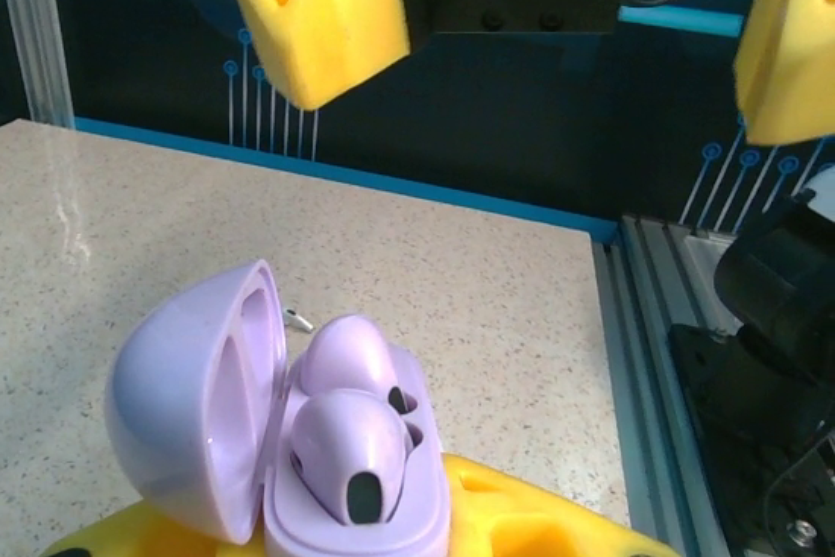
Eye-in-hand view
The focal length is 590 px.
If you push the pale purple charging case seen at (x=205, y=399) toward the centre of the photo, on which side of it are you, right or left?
left
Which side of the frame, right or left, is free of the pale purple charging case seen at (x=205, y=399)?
right
